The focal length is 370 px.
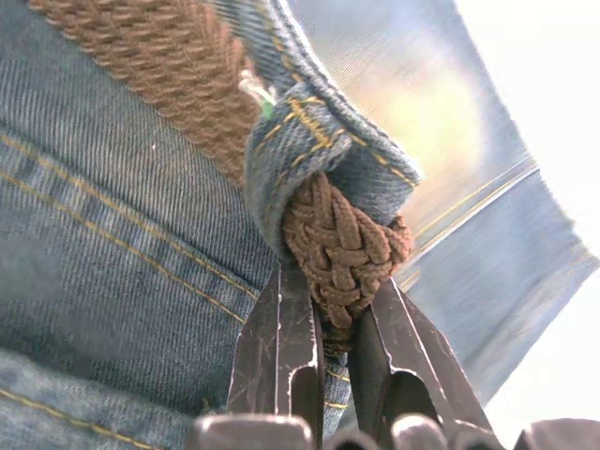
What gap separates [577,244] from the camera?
0.237 m

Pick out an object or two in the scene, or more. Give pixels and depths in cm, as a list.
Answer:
- bunched belt (348,247): 6.9 cm

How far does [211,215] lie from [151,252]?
0.73 inches

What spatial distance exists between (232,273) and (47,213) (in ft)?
0.161

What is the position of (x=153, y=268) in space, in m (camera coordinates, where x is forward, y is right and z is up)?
(0.098, -0.039, -0.012)

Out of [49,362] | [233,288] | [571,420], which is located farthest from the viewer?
[233,288]

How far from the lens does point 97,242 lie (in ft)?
0.306

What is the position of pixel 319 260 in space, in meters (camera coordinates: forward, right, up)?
(0.070, 0.003, -0.007)

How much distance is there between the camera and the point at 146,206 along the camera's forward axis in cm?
9.6

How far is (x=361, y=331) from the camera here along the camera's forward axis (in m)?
0.070

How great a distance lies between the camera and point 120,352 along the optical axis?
0.091 meters

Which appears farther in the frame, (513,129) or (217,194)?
(513,129)

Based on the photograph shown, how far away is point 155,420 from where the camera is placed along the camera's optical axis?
0.084 meters

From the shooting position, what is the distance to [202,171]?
103 mm

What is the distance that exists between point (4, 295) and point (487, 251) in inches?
8.27

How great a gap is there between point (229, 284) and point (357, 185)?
0.173 ft

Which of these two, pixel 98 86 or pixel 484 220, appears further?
pixel 484 220

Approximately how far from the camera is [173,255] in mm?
99
